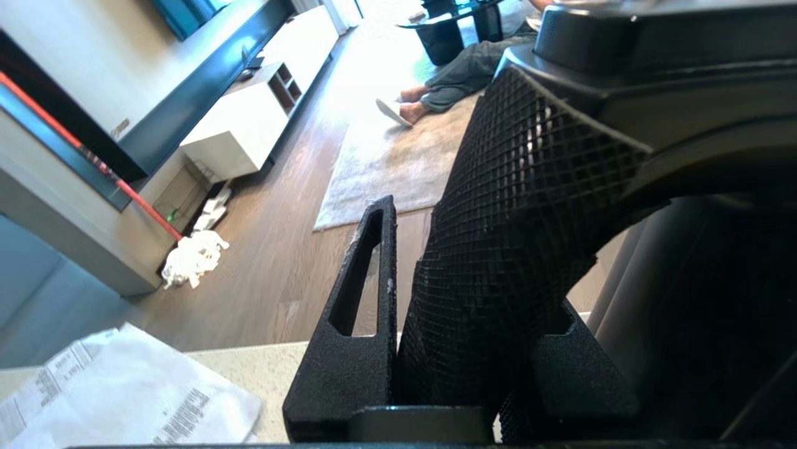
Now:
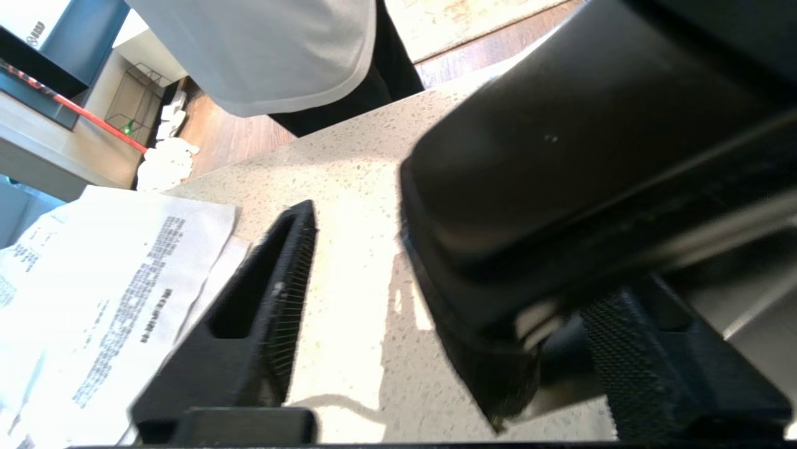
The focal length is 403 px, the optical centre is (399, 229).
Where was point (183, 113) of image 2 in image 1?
[223, 209]
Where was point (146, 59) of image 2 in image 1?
[204, 158]
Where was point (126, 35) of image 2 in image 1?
[196, 137]
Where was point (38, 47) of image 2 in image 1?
[118, 139]
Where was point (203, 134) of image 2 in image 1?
[237, 231]
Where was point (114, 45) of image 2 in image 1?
[182, 143]
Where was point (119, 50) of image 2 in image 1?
[184, 148]
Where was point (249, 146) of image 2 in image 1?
[277, 252]
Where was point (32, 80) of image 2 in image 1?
[103, 165]
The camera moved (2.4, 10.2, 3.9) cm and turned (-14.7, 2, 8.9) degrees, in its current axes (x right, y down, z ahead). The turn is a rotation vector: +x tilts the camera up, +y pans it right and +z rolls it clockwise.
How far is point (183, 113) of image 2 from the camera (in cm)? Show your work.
In image 1: (223, 209)
Lens distortion: small
With the camera's turn undone = (223, 209) rotated by (14.7, -2, -8.9) degrees = (189, 132)
Disparity in y = 132 − 113 = 19 px
Pixels from centre = 132 − 229 = -97 px
Depth = (focal length × move down − pixels from centre × move ahead) / disparity = (403 × 10.2 − (-97) × 3.9) / 19 = (4110.6 − (-378.3)) / 19 = 4488.9 / 19 = 236.3 cm
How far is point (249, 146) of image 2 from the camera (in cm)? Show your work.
In image 1: (277, 252)
Lens distortion: small
With the camera's turn undone = (277, 252) rotated by (14.7, -2, -8.9) degrees = (257, 168)
Disparity in y = 168 − 146 = 22 px
Pixels from centre = 168 − 229 = -61 px
Depth = (focal length × move down − pixels from centre × move ahead) / disparity = (403 × 10.2 − (-61) × 3.9) / 22 = (4110.6 − (-237.9)) / 22 = 4348.5 / 22 = 197.7 cm
